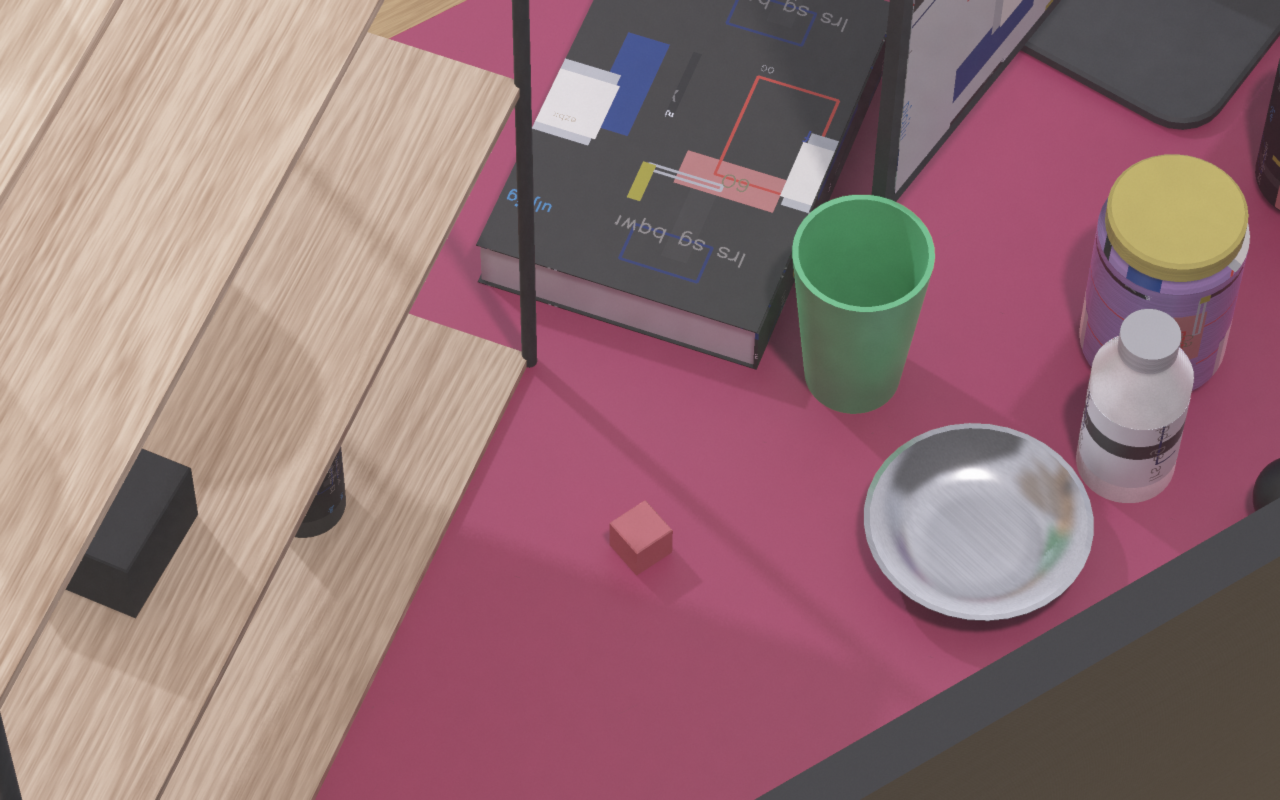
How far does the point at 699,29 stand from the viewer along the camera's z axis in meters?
2.272

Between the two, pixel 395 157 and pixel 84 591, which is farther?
pixel 395 157

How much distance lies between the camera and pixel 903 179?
6.992ft

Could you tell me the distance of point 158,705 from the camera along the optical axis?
71.30 inches

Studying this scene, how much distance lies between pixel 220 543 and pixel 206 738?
238mm

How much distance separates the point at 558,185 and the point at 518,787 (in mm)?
340

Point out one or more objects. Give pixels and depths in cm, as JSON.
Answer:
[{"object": "cube", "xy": [640, 537], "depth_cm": 211.3}, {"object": "bottle", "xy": [1135, 410], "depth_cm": 208.3}]

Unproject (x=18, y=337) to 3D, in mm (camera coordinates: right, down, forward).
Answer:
(-241, -24, 1632)

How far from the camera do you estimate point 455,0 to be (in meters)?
3.421

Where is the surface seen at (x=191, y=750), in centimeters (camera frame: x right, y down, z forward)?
(-22.0, 17.2, 206.4)

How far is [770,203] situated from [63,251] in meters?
0.631

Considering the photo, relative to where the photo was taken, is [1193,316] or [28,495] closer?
[28,495]

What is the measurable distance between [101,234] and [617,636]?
52.6cm

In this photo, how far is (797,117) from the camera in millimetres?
2241

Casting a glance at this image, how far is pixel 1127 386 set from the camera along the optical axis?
6.820ft

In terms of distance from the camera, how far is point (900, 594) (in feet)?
6.965

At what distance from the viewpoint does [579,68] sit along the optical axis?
225.7 cm

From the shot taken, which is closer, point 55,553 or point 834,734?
point 55,553
